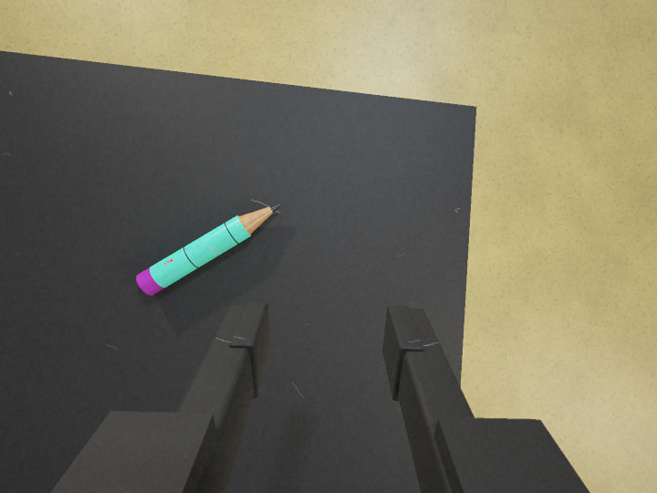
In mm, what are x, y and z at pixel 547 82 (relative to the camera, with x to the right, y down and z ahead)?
(192, -143, 274)

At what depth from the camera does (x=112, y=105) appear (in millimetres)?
243

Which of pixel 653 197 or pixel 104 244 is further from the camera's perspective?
pixel 653 197

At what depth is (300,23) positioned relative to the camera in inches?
10.14

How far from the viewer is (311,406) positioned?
248 millimetres

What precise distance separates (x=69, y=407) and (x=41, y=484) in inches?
2.27

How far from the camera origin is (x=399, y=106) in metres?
0.262

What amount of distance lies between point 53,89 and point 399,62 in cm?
27.3

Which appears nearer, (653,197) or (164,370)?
(164,370)

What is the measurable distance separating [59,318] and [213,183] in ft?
0.498

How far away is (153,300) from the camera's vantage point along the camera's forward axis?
0.791ft

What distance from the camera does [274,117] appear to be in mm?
253

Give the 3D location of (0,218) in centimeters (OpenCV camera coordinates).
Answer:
(-24.4, -2.1, 23.4)

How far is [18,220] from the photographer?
0.235 metres

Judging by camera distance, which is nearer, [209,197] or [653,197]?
[209,197]

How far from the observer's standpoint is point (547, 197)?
0.271 m

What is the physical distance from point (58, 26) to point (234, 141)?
159 millimetres
